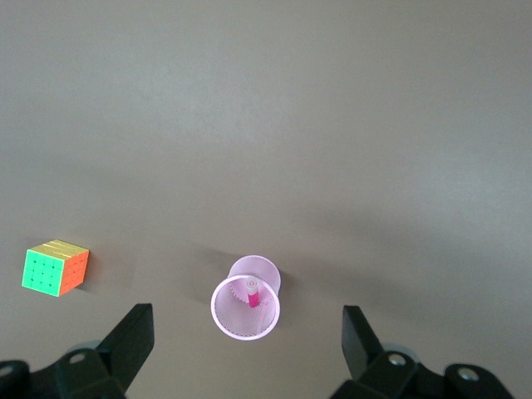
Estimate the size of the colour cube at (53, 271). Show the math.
Actual span ≈ 8.4 cm
Opposite edges: (48, 294), (61, 241)
Span in pixels = sqrt((61 - 48)^2 + (294 - 241)^2) = 55 px
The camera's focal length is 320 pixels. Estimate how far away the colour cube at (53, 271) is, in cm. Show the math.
Depth = focal length * actual span / span in pixels = 320 * 8.4 / 55 = 48.9 cm
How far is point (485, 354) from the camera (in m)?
0.496
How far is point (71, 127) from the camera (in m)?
0.499
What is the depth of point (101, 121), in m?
0.494
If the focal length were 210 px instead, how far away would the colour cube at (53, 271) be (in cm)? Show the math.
Depth = focal length * actual span / span in pixels = 210 * 8.4 / 55 = 32.1 cm
